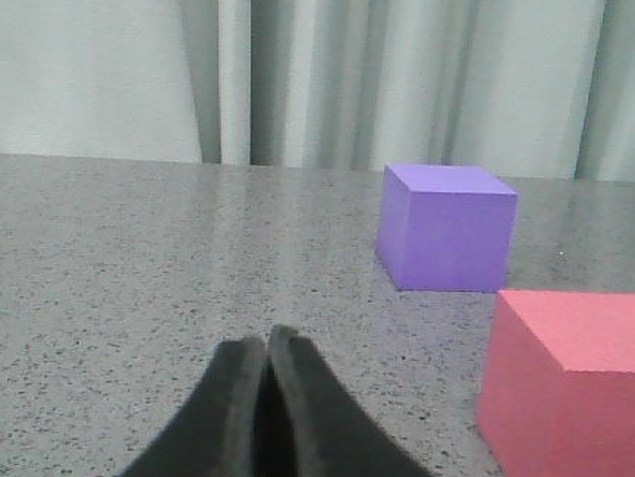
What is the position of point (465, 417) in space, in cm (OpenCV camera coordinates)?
(6.0, 7.3, 30.2)

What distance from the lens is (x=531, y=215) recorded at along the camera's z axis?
57.9 centimetres

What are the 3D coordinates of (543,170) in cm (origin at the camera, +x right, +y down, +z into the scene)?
(21.2, -6.4, 69.9)

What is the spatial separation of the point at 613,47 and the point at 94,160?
0.487 m

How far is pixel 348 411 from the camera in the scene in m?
0.093

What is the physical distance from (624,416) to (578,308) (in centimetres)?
4.6

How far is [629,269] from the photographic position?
1.587ft

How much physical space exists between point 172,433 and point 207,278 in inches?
12.92

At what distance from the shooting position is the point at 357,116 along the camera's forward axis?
696 millimetres

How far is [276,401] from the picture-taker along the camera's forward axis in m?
0.104

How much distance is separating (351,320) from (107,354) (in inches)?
4.92

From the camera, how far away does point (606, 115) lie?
2.307 feet

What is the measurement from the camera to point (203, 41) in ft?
2.078

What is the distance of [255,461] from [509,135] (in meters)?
0.639

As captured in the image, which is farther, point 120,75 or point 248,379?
point 120,75

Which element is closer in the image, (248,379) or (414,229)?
(248,379)

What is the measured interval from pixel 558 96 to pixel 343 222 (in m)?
0.275

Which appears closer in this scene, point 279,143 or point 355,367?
point 355,367

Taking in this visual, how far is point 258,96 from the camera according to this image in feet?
2.183

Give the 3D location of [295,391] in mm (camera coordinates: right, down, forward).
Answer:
(-3, 21, 99)

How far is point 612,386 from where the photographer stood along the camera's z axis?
23.0cm

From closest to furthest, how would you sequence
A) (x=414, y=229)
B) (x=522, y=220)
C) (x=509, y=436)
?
(x=509, y=436) → (x=414, y=229) → (x=522, y=220)

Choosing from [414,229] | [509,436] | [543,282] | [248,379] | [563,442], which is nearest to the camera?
[248,379]
